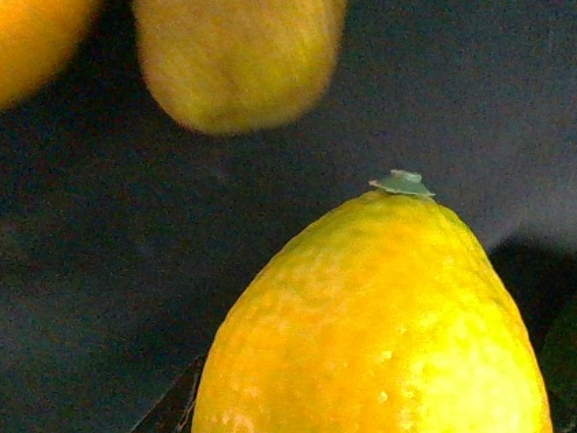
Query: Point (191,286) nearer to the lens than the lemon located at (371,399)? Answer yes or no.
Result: no
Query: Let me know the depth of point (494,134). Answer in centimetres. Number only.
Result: 16
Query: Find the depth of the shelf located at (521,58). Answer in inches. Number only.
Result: 6
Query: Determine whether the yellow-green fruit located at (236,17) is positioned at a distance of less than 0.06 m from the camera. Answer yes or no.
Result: no
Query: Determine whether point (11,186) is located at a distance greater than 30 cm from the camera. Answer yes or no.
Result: no
